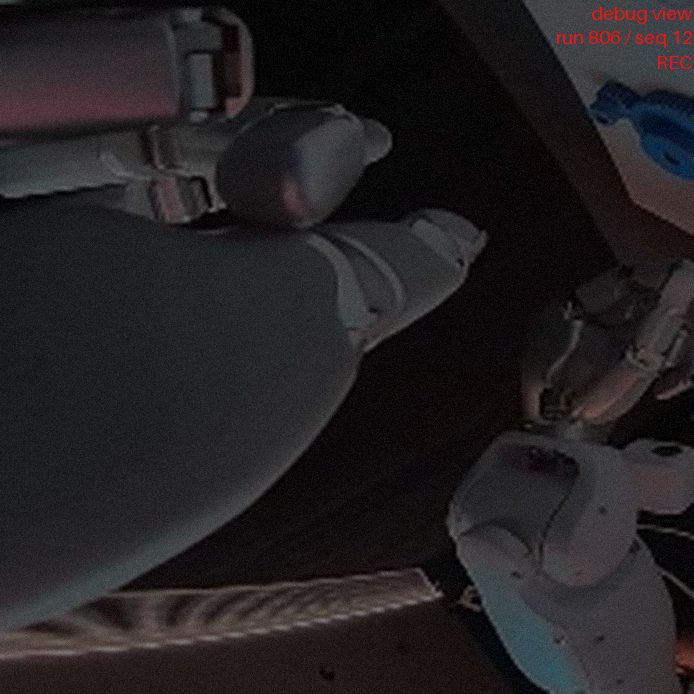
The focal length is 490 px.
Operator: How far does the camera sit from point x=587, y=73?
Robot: I'd estimate 0.249 metres.
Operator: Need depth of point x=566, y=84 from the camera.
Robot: It's 0.293 metres away.
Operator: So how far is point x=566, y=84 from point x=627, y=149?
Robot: 0.058 metres
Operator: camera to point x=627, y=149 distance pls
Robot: 0.309 metres.
